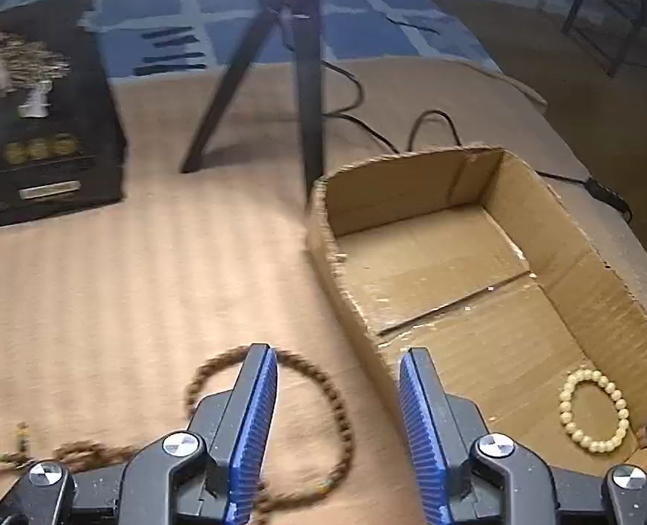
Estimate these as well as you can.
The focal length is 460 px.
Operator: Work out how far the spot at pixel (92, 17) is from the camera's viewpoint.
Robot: Roughly 22.4 cm from the viewpoint.
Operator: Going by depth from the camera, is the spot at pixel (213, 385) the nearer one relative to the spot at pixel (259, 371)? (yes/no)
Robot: No.
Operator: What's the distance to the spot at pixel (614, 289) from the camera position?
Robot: That's 26.8 cm.
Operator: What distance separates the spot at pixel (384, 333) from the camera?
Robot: About 28.4 cm from the camera.
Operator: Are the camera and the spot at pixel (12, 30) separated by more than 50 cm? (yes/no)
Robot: No.
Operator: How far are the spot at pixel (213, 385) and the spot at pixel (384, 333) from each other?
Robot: Approximately 11.0 cm.
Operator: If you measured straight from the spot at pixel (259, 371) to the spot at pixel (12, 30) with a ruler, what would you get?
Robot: Just about 26.3 cm.
